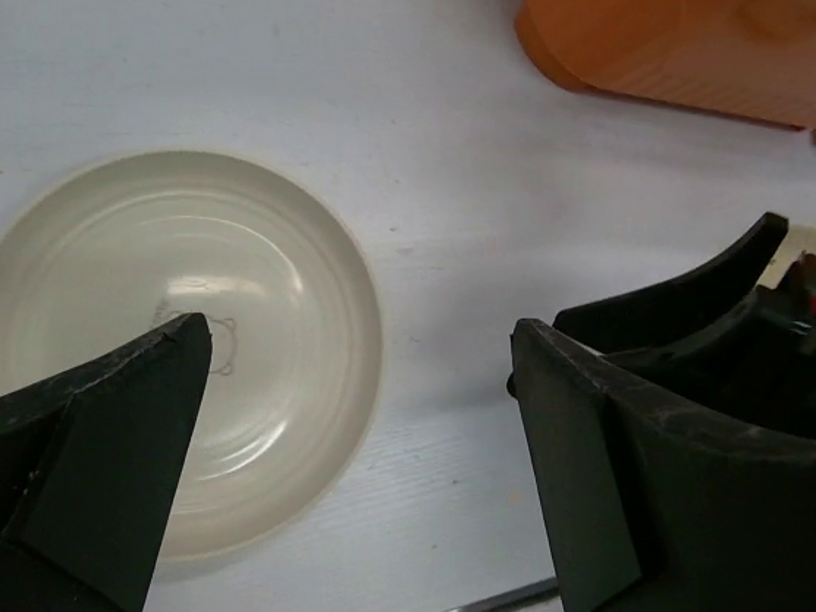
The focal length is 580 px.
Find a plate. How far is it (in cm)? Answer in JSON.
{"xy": [157, 237], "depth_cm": 30.3}
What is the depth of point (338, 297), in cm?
33.2
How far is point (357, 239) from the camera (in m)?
0.340
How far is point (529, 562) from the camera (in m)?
0.347
